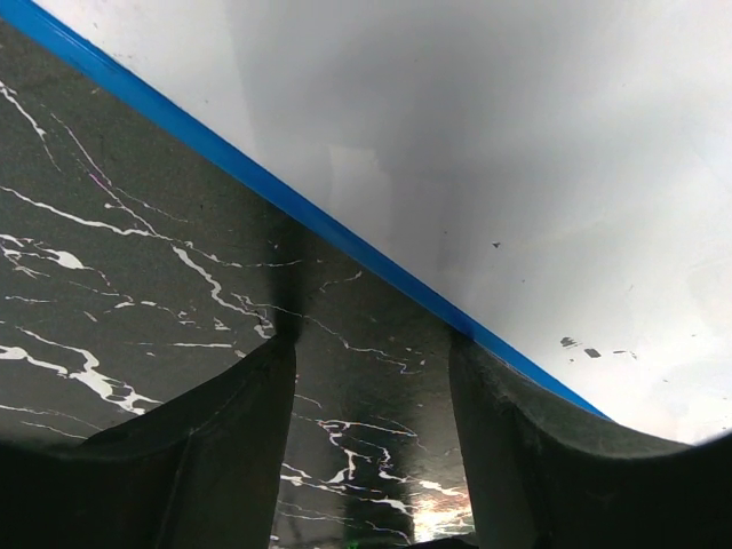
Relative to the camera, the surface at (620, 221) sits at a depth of 108 mm.
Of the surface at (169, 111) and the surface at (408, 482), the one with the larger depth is the surface at (408, 482).
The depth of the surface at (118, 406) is 181 mm.
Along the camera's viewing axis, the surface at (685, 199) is 102 mm out.
